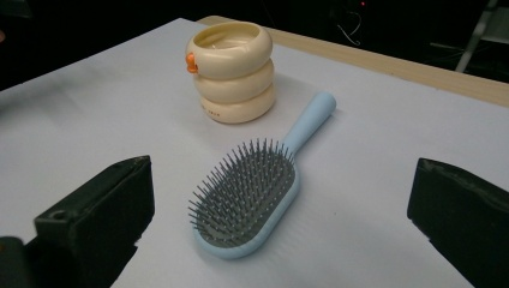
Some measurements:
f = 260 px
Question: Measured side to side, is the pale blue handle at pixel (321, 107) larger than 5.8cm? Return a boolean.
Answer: False

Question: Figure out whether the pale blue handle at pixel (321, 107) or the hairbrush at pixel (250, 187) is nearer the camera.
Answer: hairbrush

